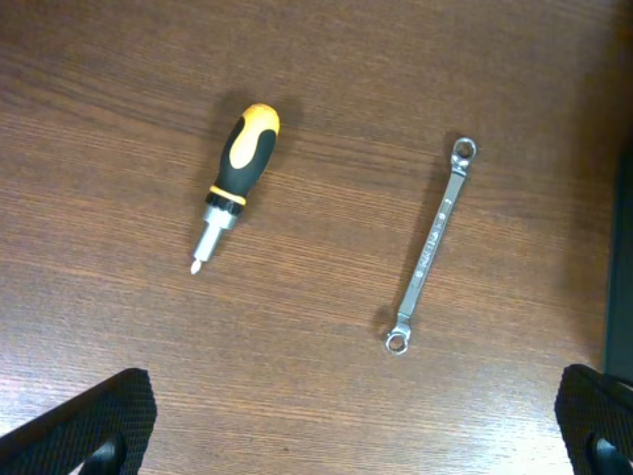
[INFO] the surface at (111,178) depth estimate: 30.2 cm
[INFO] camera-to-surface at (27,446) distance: 6.6 cm
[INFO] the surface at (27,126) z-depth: 30.2 cm
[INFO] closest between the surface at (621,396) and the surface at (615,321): the surface at (621,396)
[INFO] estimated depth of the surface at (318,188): 31.0 cm
